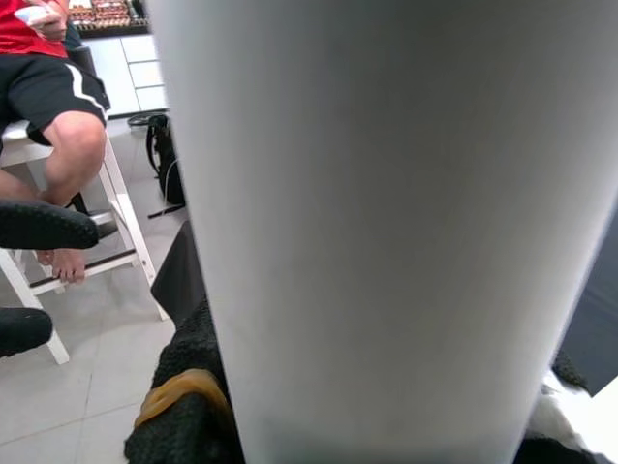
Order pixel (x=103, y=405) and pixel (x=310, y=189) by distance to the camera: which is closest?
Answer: pixel (x=310, y=189)
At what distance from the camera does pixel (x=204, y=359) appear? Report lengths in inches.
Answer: 2.6
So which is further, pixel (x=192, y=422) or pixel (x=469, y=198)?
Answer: pixel (x=192, y=422)
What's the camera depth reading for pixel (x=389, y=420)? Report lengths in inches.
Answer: 2.2
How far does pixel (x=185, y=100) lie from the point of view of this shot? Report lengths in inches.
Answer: 1.8
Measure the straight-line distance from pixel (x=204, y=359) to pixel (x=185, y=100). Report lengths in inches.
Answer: 1.7
